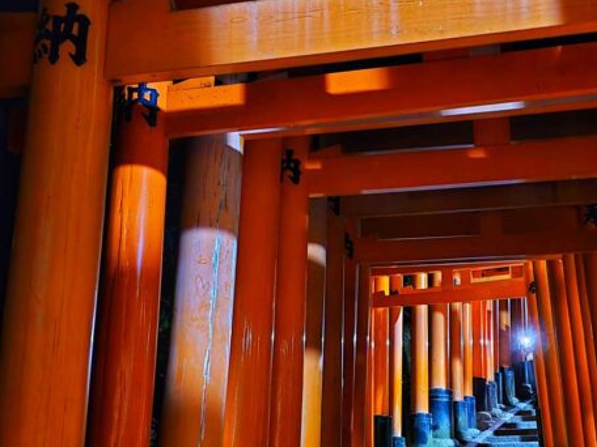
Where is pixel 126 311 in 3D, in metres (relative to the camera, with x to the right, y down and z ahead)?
(-0.75, 0.40, 3.48)

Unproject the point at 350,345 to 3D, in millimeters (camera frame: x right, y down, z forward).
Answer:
(528, 1239, 7752)

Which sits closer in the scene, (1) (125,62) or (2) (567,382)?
(1) (125,62)

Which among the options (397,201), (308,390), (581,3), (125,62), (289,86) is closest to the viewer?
(581,3)

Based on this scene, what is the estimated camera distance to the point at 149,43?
330cm

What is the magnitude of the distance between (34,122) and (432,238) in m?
5.58

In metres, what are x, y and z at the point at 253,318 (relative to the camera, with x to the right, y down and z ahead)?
(-0.26, 0.57, 4.60)

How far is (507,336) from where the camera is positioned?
25.6m

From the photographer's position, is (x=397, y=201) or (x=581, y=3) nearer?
(x=581, y=3)

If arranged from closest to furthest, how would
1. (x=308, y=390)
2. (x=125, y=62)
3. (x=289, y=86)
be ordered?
(x=125, y=62) → (x=289, y=86) → (x=308, y=390)

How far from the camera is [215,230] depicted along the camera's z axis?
4.15 metres

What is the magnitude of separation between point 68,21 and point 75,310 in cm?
119

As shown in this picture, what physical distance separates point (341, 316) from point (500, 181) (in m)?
2.27

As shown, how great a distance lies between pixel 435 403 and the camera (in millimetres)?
17337

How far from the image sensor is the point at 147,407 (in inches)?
138

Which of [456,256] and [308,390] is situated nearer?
[308,390]

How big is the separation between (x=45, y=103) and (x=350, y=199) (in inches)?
169

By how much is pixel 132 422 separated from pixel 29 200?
1.04 meters

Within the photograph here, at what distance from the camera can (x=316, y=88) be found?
155 inches

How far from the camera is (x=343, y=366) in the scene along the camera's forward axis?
287 inches

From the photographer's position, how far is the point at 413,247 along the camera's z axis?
8222 mm

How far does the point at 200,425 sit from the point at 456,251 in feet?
15.4

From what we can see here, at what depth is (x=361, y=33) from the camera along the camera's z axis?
2.99 m
